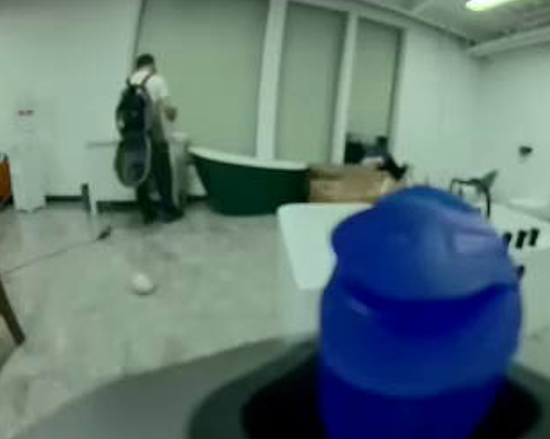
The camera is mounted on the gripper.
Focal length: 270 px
### Which is further into the scene, the surface at column 196, row 66 or the surface at column 292, row 223? Reply in plain English.
The surface at column 196, row 66 sits farther back.

### Range to the surface at column 518, row 194? I need it in m. Reply in plain English.
It's roughly 2.65 m from the lens.

### Does the surface at column 282, row 171 lie farther from the camera than the surface at column 291, row 100?
No

### Determine the distance from the surface at column 196, row 66 to the surface at column 291, row 100. I need it in m. Reply in plain English.
About 1.23 m.

### Could you estimate how far the surface at column 339, row 61 is from the camera? I need it in m. Reply in plain English.
I'd estimate 3.22 m.

### What's the camera depth reading for the surface at column 536, row 146? I need it in m. Reply in plain English.
Its depth is about 2.28 m.

### Please give distance of the surface at column 518, row 194 from the surface at column 292, row 223. I need it in m. Reply in plain English.
Roughly 3.56 m.

### How far is the surface at column 339, row 61 away from the surface at column 282, row 171? I need it in m. Reply in plain English.
It comes to 1.81 m.

